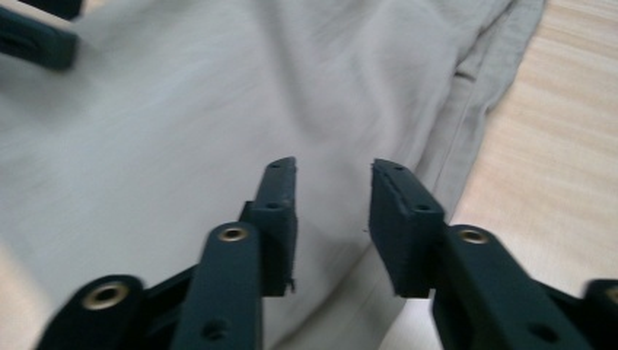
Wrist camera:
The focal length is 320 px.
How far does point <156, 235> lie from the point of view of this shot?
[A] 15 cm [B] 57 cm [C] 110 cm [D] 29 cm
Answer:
[A] 15 cm
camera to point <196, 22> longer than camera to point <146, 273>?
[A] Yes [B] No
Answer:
[A] Yes
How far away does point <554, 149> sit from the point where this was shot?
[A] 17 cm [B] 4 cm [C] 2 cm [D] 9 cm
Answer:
[A] 17 cm
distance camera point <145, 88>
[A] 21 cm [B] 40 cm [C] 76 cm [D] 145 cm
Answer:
[A] 21 cm
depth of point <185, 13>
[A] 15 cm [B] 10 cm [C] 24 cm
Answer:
[C] 24 cm
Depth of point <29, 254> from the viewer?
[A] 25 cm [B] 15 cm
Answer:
[B] 15 cm
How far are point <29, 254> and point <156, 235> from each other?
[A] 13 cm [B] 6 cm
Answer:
[B] 6 cm
